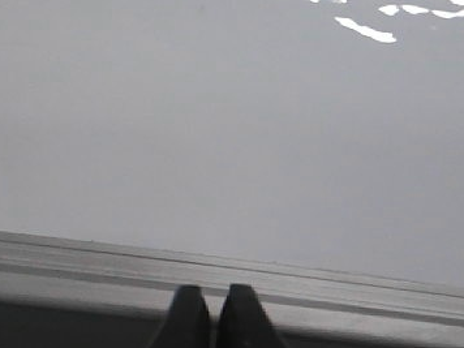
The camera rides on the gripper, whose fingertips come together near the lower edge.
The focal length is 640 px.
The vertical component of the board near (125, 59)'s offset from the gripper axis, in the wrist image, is 2.6 cm up.
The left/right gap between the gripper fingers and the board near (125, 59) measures 2.8 cm to the left.
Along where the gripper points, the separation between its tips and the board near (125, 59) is 10.8 cm.
